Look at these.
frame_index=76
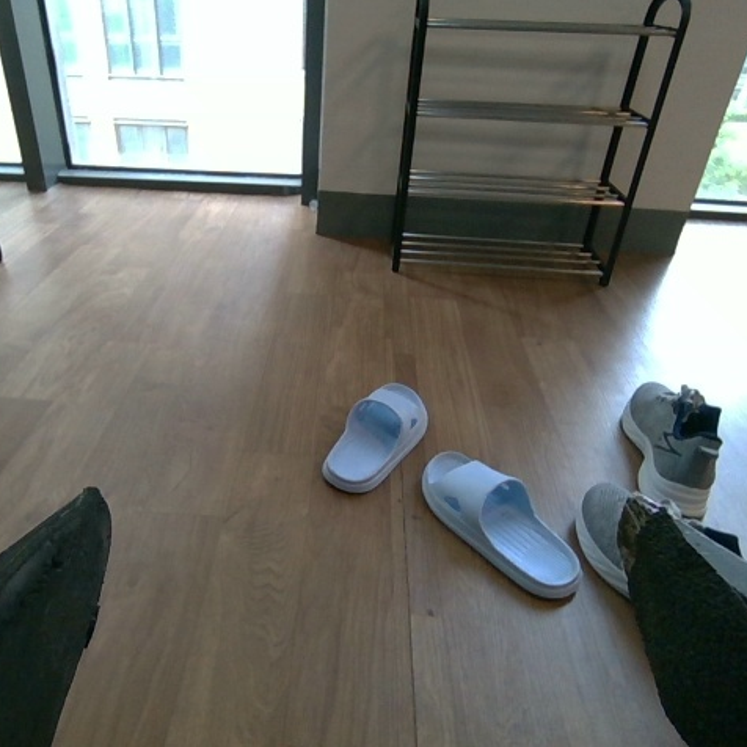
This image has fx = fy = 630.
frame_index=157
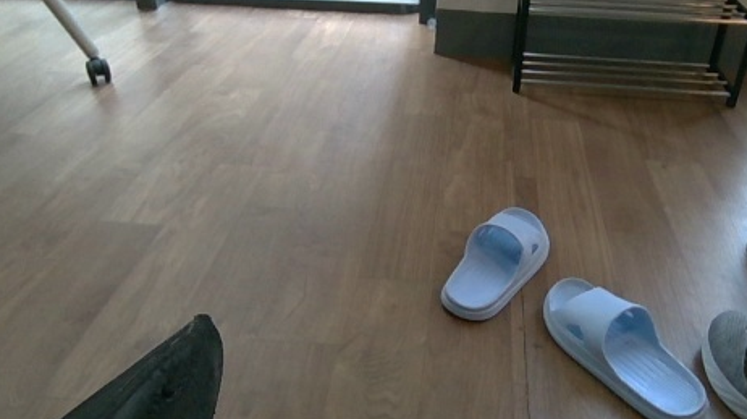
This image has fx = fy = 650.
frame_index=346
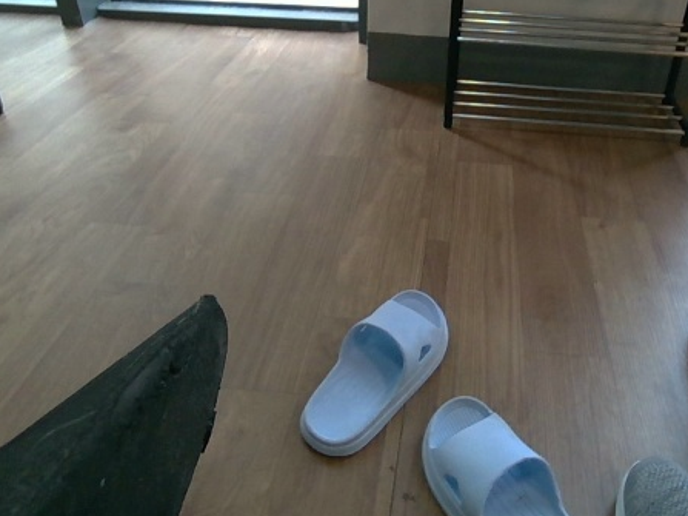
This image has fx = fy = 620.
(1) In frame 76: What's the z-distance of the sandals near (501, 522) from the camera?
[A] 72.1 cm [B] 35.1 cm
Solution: A
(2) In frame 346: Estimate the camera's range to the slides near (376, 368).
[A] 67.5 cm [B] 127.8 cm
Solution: A
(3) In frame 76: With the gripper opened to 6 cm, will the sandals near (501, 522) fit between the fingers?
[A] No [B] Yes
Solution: A
